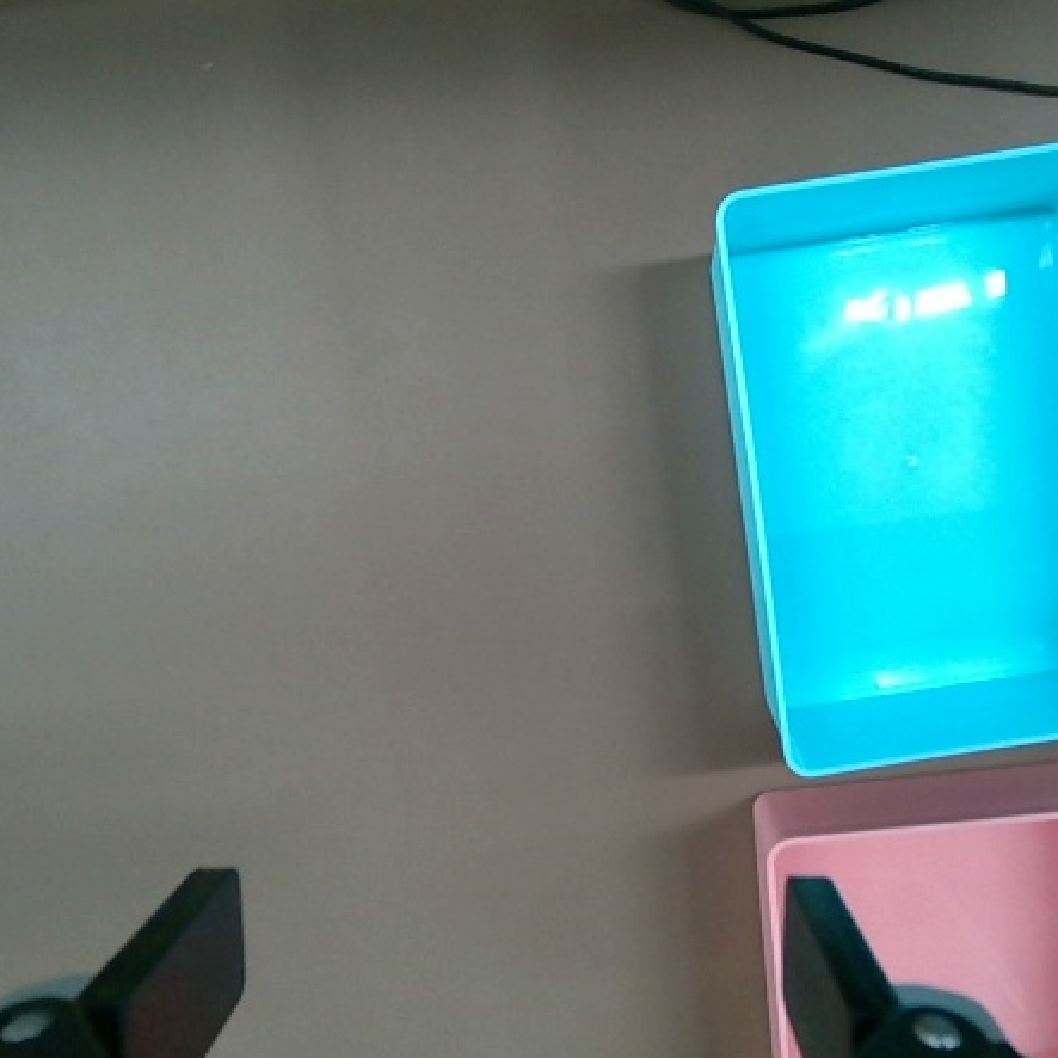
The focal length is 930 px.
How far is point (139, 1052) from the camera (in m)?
0.115
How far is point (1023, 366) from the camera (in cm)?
58.3
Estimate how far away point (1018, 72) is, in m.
0.563
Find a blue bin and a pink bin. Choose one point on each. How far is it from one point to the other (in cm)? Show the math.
Blue bin: at (954, 335), depth ~ 58.2 cm
Pink bin: at (1018, 889), depth ~ 61.8 cm
Difference in the image plane ~ 36.9 cm
Depth difference = 61.8 - 58.2 = 3.6 cm
Distance = sqrt(difference in the image plane**2 + depth difference**2) = sqrt(36.9**2 + 3.6**2) = 37.1 cm
